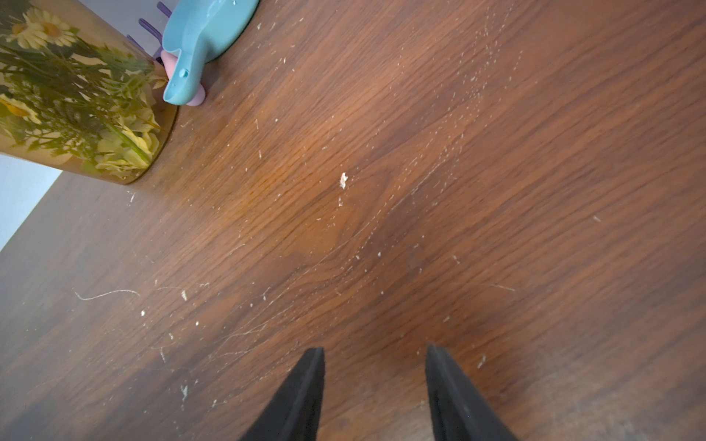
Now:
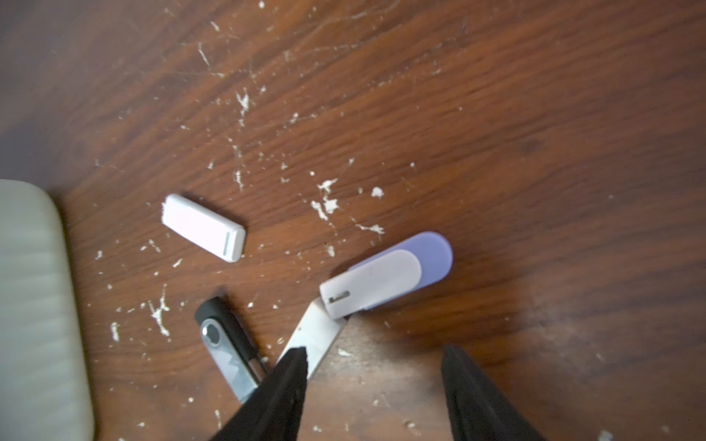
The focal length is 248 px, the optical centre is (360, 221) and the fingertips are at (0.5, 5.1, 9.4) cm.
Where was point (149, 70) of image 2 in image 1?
[128, 366]
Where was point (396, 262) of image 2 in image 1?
out of view
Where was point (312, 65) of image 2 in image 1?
[223, 364]
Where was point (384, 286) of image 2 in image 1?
out of view
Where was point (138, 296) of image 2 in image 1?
out of view
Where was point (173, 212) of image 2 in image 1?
out of view
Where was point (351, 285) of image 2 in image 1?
out of view
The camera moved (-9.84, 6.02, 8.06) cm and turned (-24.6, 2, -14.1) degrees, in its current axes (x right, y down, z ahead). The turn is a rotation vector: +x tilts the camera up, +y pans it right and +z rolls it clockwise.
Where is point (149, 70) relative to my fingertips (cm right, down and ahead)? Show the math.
Same point in image 1: (128, 366)
Lens distortion: small, but non-square pixels can throw off triangulation
Estimated depth ≈ 16.9 cm
Right of the camera ≈ -14.5 cm
Down from the camera ≈ -9.6 cm
From the fingertips = (right, down, depth) - fingertips = (-14.5, -9.6, 16.9) - (0.5, 5.1, 9.4) = (-15.0, -14.7, 7.5) cm
Between the fingers? no
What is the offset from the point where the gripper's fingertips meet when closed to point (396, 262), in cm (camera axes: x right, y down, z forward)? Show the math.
Same point in image 1: out of view, so can't triangulate
Estimated depth ≈ 10.3 cm
Right of the camera = (x - centre x) * depth / focal length = (396 - 360) * 10.3 / 248 = 1.5 cm
Down from the camera = (y - centre y) * depth / focal length = (262 - 221) * 10.3 / 248 = 1.7 cm
From the fingertips = (right, down, depth) - fingertips = (1.5, 1.7, 10.3) - (0.5, 5.1, 9.4) = (1.0, -3.4, 0.9) cm
Between the fingers? no
